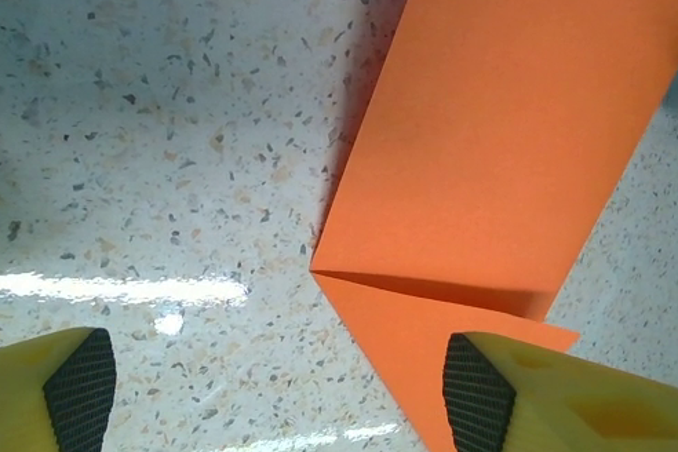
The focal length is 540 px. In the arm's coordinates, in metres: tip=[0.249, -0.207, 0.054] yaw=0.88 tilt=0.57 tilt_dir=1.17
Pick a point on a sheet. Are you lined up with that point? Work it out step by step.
Sheet: pixel (506, 131)
Going straight down, the gripper lands at: (182, 250)
Offset right in the image ≈ 0.088 m
Offset up in the image ≈ 0.022 m
Image right, in the arm's axes = (cos(yaw), sin(yaw)) = (cos(0.88), sin(0.88)) = (0.637, 0.771)
Image up, in the arm's axes = (-sin(yaw), cos(yaw)) = (-0.771, 0.637)
Move = offset right × image right + offset up × image up = 0.088 × (0.637, 0.771) + 0.022 × (-0.771, 0.637) = (0.039, 0.082) m
New position = tip + move = (0.249, -0.207) + (0.039, 0.082) = (0.288, -0.125) m
Length of the move = √(0.039² + 0.082²) = 0.091 m
Lined up (within 0.02 m)? 0.091 ≥ 0.02, so no
